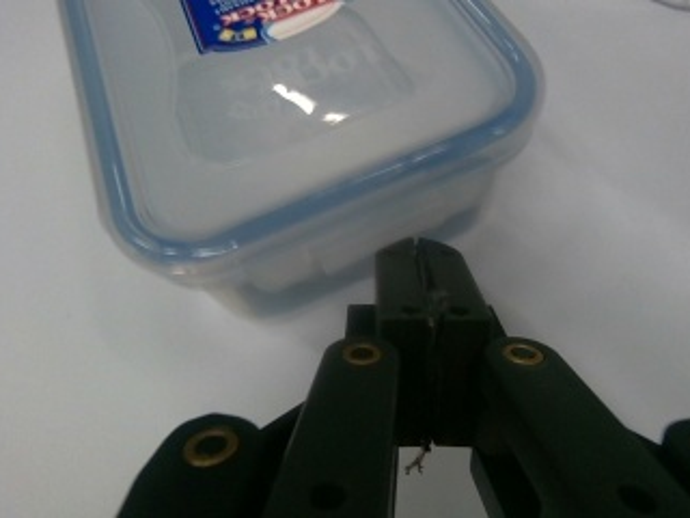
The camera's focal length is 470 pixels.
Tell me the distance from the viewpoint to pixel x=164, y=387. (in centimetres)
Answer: 13 centimetres
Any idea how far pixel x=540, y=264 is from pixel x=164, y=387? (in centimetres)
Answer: 11 centimetres
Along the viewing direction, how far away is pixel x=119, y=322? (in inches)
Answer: 5 inches
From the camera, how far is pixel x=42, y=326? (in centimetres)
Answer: 14 centimetres
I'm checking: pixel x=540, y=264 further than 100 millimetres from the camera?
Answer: yes
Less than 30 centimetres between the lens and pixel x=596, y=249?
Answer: yes
